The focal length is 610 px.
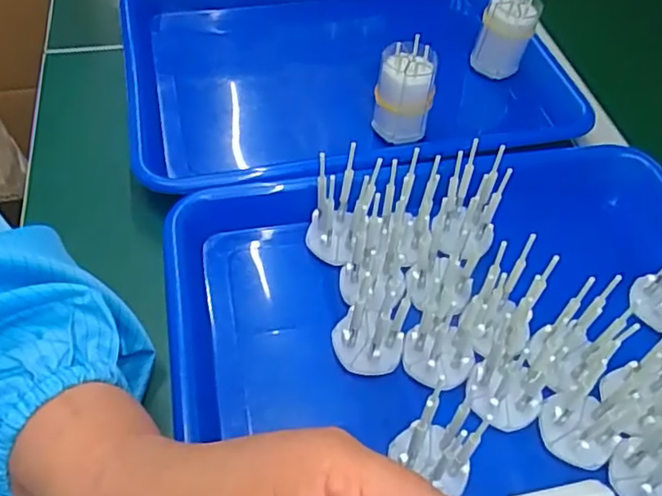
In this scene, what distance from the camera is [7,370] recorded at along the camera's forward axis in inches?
9.52

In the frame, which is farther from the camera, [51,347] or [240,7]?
[240,7]

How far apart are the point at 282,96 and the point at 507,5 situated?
0.723ft

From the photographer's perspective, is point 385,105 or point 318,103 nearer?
point 385,105

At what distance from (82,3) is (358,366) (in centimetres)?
57.6

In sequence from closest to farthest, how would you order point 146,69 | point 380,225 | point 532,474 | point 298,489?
point 298,489, point 532,474, point 380,225, point 146,69

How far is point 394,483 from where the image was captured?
0.192 m

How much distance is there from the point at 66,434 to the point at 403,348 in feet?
0.580

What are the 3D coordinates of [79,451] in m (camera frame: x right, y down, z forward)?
(-0.088, 0.072, 0.217)

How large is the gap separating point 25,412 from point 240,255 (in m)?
0.169

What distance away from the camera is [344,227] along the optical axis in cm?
38.9

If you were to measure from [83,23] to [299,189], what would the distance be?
1.565ft

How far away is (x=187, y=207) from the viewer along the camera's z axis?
369 millimetres

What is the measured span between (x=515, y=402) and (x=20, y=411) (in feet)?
0.760

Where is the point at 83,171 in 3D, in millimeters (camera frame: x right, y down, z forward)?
(-245, -76, 599)

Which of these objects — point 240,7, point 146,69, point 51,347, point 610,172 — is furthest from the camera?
point 240,7

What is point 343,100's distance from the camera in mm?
556

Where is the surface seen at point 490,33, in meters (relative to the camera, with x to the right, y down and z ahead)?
(0.126, -0.170, 0.477)

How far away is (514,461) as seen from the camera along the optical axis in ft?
1.031

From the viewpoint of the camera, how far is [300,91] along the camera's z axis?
576 millimetres

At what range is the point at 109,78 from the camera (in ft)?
1.736

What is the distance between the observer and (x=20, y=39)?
2.373 feet

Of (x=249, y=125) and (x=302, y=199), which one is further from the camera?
(x=249, y=125)
